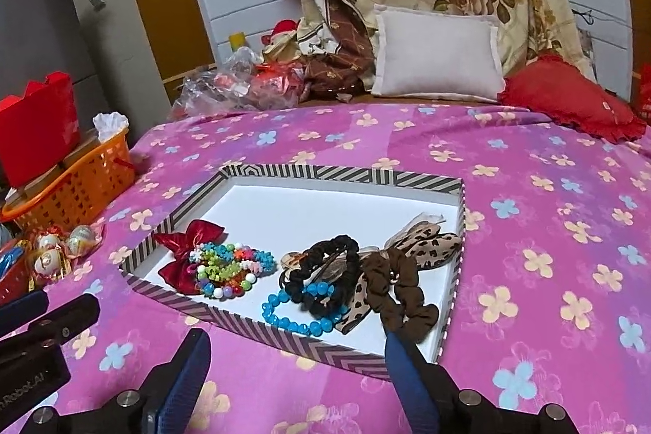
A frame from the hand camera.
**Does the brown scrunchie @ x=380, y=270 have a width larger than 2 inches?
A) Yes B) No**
B

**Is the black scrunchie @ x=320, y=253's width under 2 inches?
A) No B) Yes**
A

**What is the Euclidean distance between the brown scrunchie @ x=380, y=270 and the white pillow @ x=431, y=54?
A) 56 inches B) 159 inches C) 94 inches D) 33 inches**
D

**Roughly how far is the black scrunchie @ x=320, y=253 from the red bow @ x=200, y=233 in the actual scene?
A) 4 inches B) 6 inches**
B

